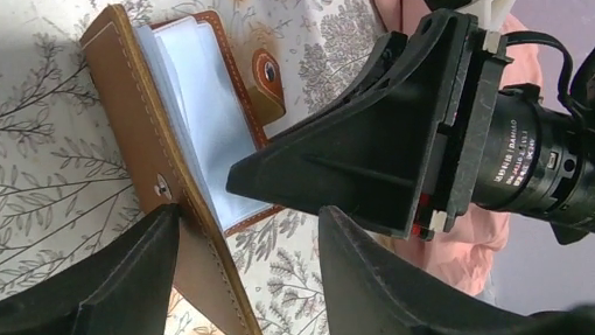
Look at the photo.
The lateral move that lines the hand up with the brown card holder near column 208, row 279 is 0.013 m left.
